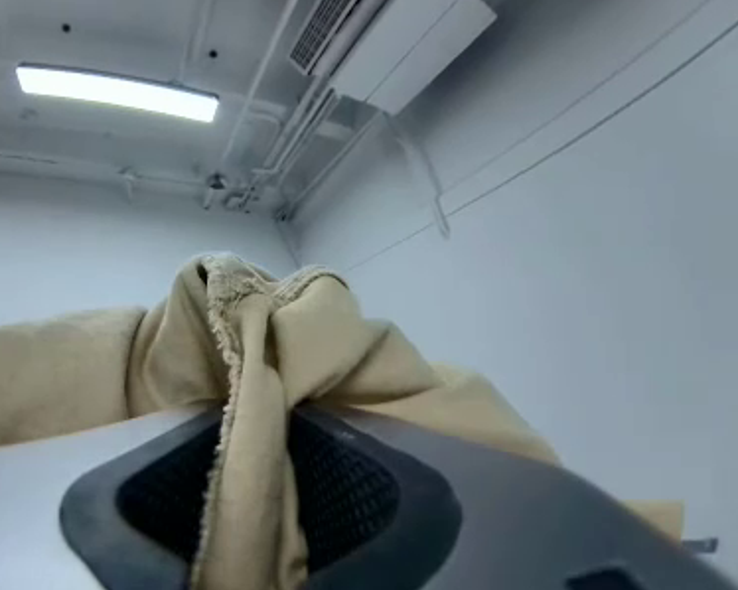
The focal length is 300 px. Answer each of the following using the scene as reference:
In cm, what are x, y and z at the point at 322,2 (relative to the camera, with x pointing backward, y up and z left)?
(-104.1, 138.8, 11.1)

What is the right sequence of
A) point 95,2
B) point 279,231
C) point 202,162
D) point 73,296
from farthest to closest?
point 279,231 → point 202,162 → point 73,296 → point 95,2

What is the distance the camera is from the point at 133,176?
1.749 m

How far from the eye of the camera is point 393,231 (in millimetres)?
2067

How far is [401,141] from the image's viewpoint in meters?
1.882

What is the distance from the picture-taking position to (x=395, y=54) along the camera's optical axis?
1.315 meters

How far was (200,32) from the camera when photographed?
4.046 ft

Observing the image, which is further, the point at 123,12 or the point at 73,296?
the point at 73,296

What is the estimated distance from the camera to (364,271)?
2.294 m

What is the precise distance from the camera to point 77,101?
1217mm

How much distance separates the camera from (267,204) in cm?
289.9

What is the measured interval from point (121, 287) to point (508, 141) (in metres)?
2.935

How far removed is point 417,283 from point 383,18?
1.453 metres

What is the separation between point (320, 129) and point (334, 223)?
833 mm

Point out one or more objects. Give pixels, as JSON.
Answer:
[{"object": "garment", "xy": [241, 502]}]

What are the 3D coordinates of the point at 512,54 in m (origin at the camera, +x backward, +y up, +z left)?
(-1.331, 1.221, -0.865)

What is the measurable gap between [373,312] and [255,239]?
60.05 inches

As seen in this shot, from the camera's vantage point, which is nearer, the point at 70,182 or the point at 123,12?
the point at 123,12
